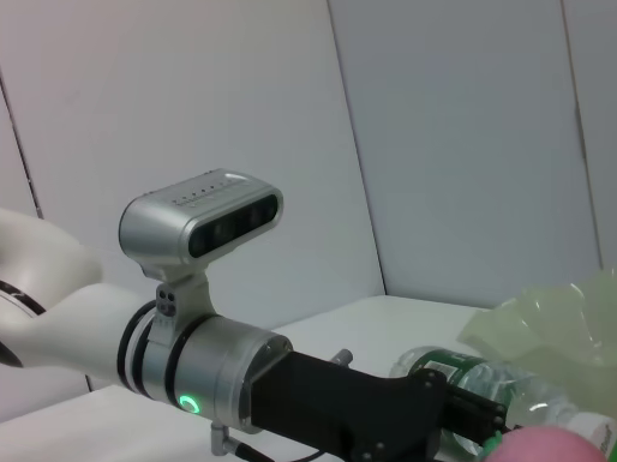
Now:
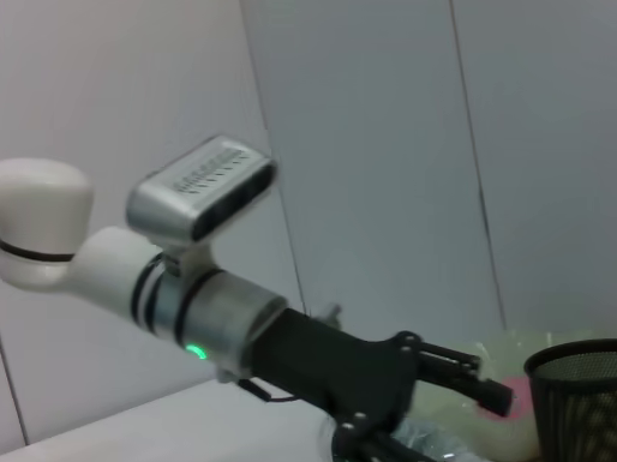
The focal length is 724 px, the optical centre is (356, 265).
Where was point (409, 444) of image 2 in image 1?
[493, 391]
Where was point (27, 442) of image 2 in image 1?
[91, 389]
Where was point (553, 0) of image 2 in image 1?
out of view
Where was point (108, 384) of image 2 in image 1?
hidden
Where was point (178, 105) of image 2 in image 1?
[238, 34]
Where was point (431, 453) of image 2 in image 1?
[519, 401]
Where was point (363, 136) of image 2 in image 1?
[438, 56]
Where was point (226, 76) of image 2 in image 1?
[288, 1]
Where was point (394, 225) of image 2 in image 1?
[473, 156]
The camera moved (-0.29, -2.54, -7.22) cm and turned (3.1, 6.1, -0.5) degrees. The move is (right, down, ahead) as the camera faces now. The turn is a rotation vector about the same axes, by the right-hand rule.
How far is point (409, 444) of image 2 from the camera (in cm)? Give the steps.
Match in image 1: (493, 391)
Lens distortion: small
With the camera's turn undone = (493, 391) rotated by (-3.1, -6.1, 0.5) degrees = (414, 431)
Disparity in y = 431 − 444 = -13 px
Pixels from centre = 431 − 265 = 166 px
Depth = (focal length × move down − pixels from centre × move ahead) ÷ disparity = (724 × (-2.54) − 166 × (-7.22)) ÷ (-13) = (-1838.96 − (-1198.52)) ÷ (-13) = -640.44 ÷ (-13) = 49.3 cm
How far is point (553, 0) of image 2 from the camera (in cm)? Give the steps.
Match in image 1: out of view, so can't triangulate
Estimated depth ≈ 62.4 cm
